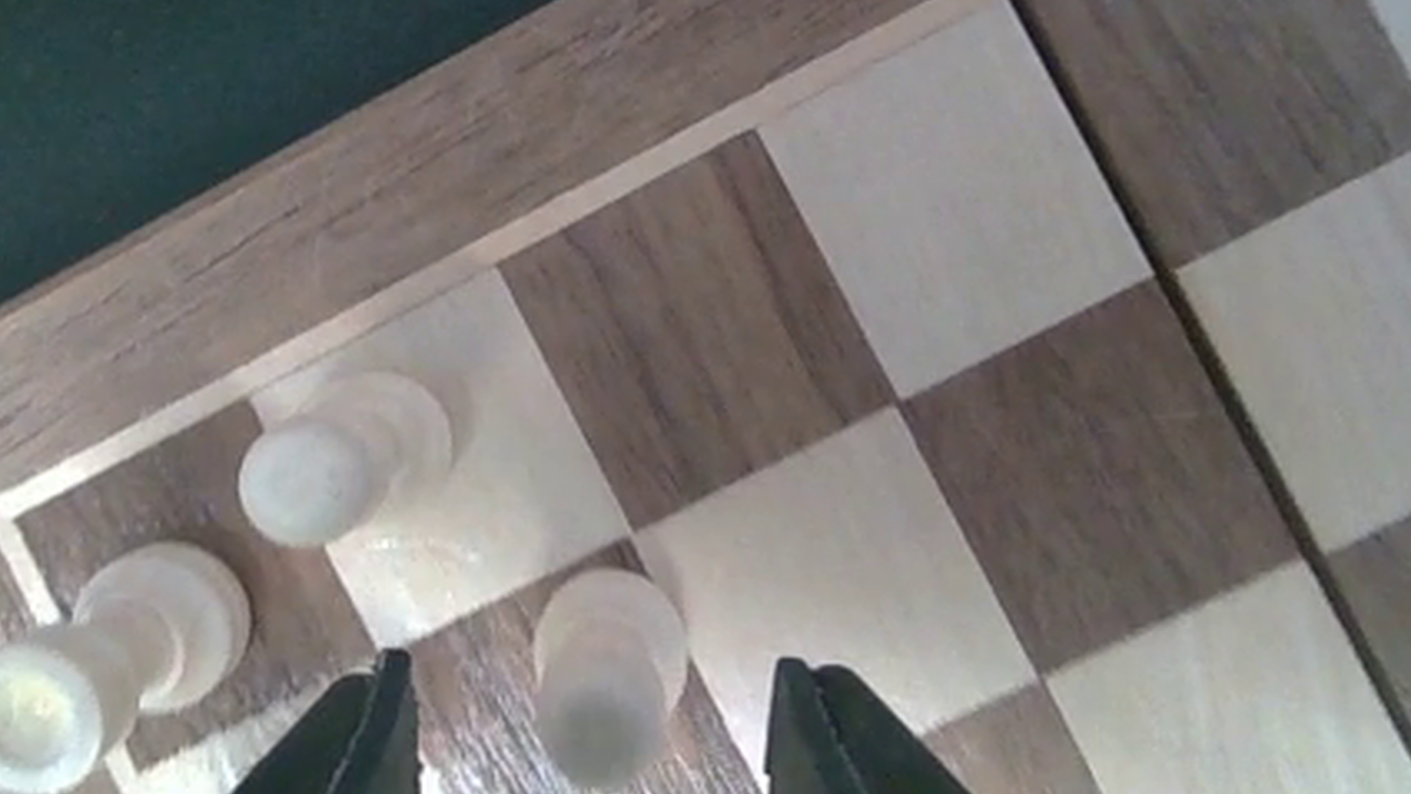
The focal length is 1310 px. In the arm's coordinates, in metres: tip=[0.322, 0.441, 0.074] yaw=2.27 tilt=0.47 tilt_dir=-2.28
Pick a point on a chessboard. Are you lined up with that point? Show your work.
Chessboard: pixel (1044, 347)
Where the gripper would land: (603, 688)
Error right in the picture ~ 0.042 m
Error up in the picture ~ 0.028 m
Picture right, in the arm's axes = (cos(yaw), sin(yaw)) = (cos(2.27), sin(2.27)) = (-0.644, 0.765)
Picture up, in the arm's axes = (-sin(yaw), cos(yaw)) = (-0.765, -0.644)
Move = error right * picture right + error up * picture up = 0.042 * (-0.644, 0.765) + 0.028 * (-0.765, -0.644) = (-0.048, 0.014) m
Goal = tip + move = (0.322, 0.441) + (-0.048, 0.014) = (0.274, 0.455) m
Length of the move = sqrt((-0.048)**2 + 0.014**2) = 0.050 m
Lined up (within 0.02 m)? 0.050 >= 0.02, so no
